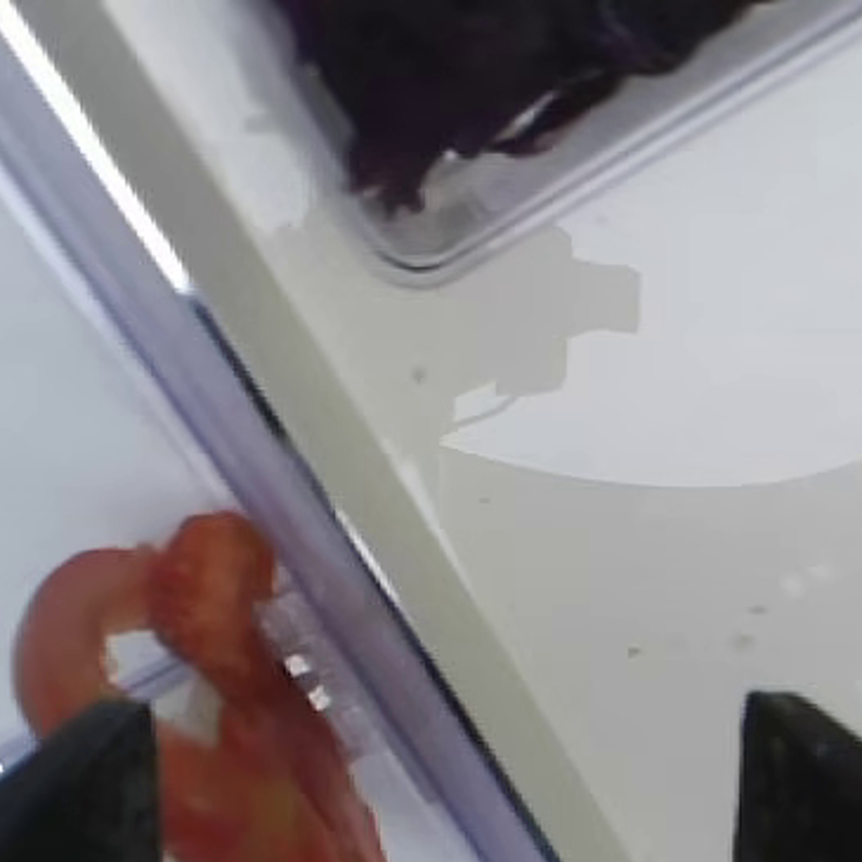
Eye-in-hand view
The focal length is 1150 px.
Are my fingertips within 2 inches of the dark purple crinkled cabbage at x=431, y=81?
no

